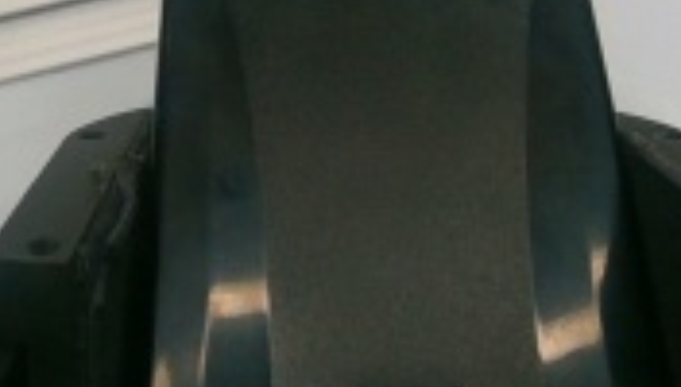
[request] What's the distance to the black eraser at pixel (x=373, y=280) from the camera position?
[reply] Looks like 75 mm.
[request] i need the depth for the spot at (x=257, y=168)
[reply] Maybe 80 mm.
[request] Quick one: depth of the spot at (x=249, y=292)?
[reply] 74 mm.
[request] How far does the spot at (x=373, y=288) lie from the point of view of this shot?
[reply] 75 mm or so.
